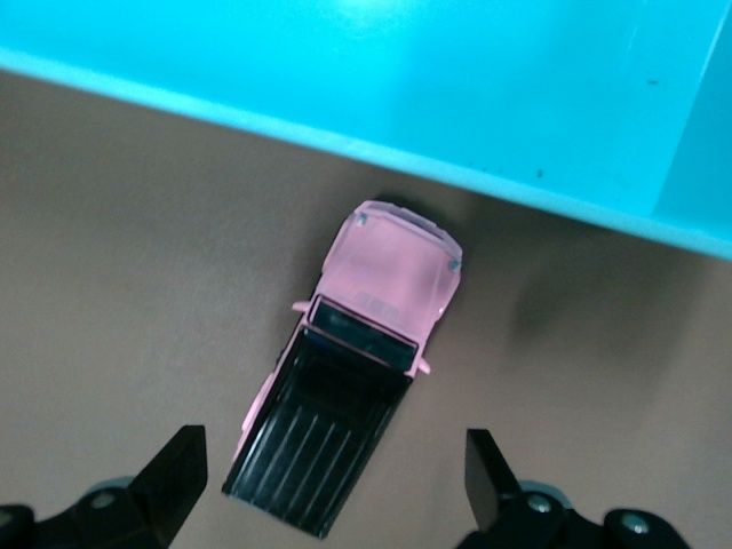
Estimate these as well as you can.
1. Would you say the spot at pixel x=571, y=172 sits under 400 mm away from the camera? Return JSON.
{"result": true}
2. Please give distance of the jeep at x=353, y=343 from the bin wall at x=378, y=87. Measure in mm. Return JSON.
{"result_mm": 106}
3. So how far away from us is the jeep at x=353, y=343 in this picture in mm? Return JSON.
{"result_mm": 161}
